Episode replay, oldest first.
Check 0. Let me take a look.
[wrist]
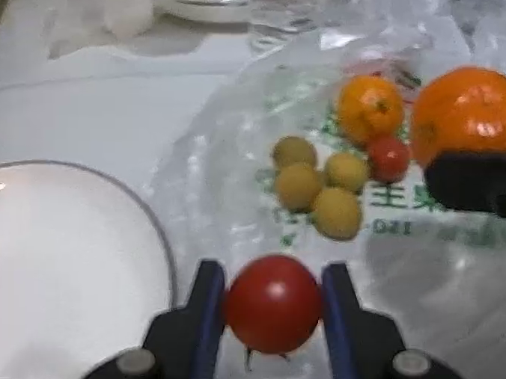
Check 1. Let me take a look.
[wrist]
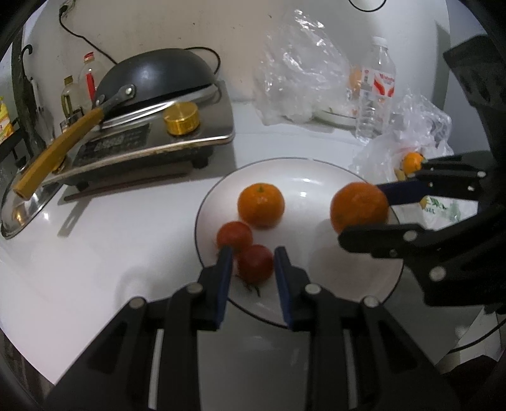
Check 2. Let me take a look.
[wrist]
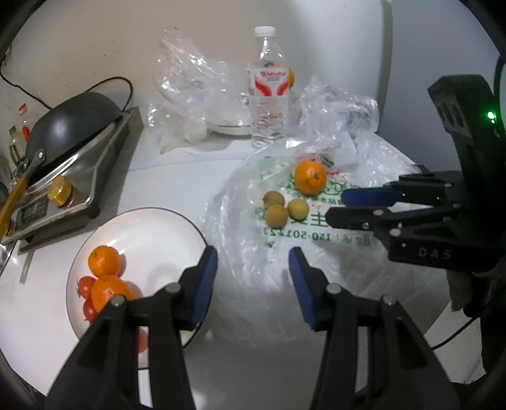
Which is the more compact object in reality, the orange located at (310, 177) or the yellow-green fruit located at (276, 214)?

the yellow-green fruit

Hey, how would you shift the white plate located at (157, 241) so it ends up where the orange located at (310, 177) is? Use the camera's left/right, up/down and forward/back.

18 cm to the right, then 8 cm up, then 4 cm forward

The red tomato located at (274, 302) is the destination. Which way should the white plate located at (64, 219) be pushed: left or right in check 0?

right

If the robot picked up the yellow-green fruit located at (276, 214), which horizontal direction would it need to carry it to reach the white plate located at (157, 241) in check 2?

left

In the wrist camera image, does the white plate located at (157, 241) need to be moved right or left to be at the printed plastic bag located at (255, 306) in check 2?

right

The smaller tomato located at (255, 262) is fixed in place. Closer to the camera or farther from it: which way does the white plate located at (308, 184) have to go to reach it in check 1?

closer

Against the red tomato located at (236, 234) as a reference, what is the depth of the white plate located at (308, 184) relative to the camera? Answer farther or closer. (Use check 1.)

farther

